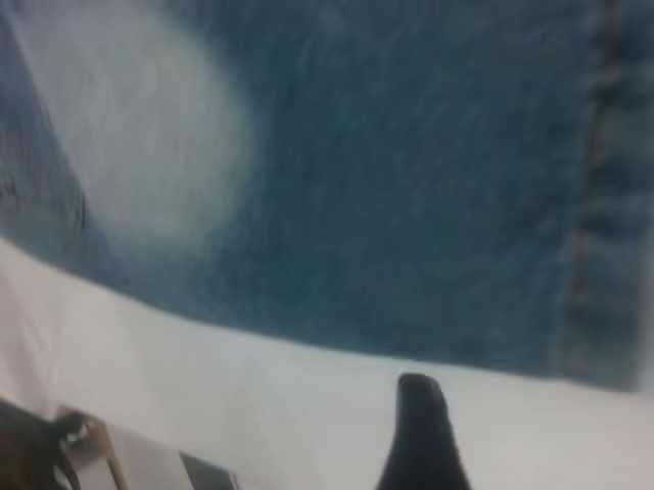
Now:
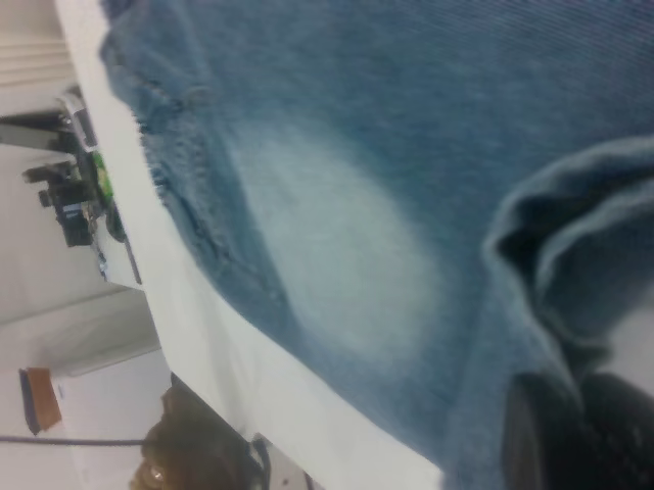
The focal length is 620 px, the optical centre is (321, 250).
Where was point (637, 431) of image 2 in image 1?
on the gripper
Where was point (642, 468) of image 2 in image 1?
on the gripper
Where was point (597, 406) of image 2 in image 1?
on the gripper
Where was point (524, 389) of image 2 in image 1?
on the gripper
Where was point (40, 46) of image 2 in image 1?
out of view
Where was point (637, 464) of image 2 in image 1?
on the gripper
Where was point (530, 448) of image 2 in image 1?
on the gripper
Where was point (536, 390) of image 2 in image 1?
on the gripper
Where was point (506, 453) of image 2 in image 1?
on the gripper
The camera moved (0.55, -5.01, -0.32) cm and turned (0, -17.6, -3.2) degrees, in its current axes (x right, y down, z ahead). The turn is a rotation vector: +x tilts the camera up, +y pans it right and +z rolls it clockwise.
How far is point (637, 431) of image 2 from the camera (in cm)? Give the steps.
In image 1: it moves with the camera, so can't triangulate
Depth ~ 10.0 cm
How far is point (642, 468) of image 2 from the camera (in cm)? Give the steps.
In image 1: it moves with the camera, so can't triangulate
Depth ~ 9.2 cm
